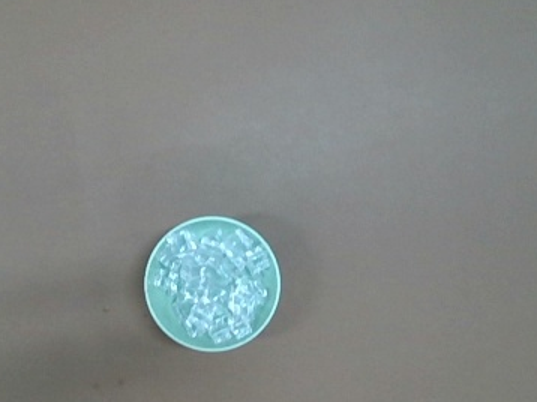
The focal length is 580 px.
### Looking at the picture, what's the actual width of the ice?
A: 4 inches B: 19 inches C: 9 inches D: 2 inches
A

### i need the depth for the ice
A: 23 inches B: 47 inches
A

